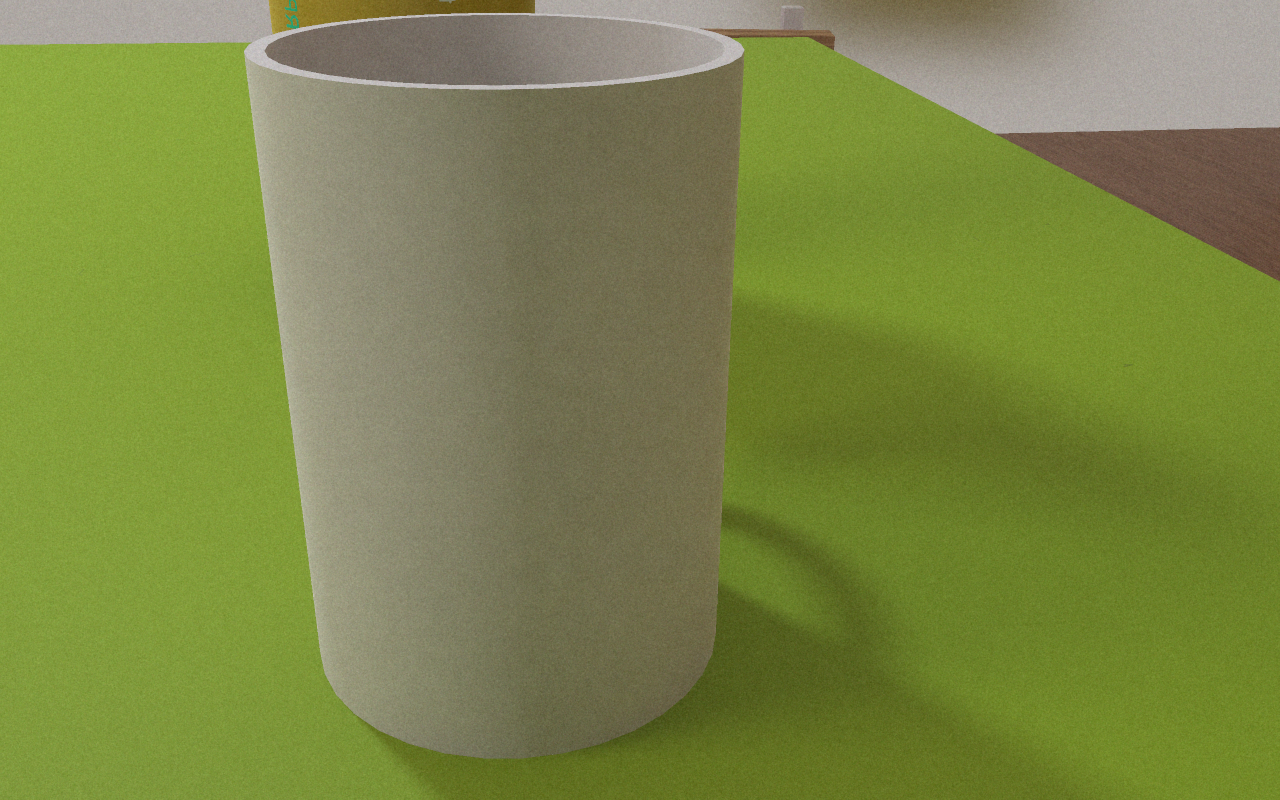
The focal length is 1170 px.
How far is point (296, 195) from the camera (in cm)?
17.0
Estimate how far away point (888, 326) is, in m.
0.388
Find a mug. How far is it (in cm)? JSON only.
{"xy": [505, 361], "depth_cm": 17.0}
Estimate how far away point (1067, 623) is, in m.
0.239
